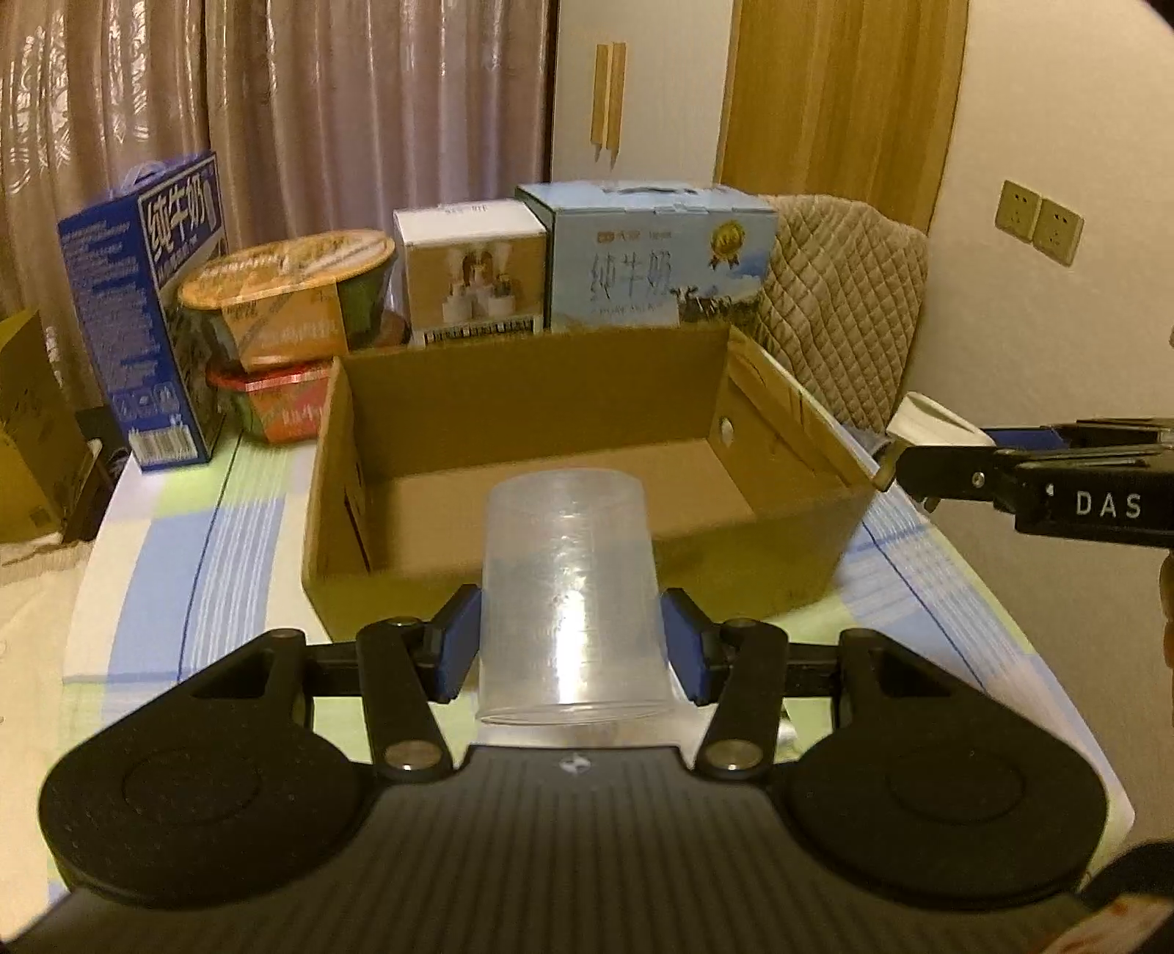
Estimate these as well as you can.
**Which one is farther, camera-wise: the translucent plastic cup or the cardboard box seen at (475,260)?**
The cardboard box, I'd say.

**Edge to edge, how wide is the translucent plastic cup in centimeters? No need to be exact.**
Something like 5 cm.

